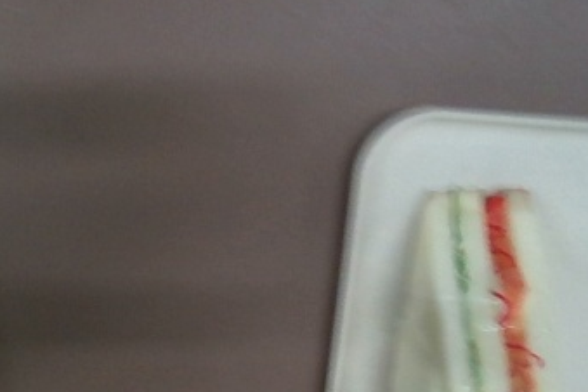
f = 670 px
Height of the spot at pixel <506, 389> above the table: 3.6 cm
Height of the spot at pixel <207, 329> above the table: 0.0 cm
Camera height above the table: 32.8 cm
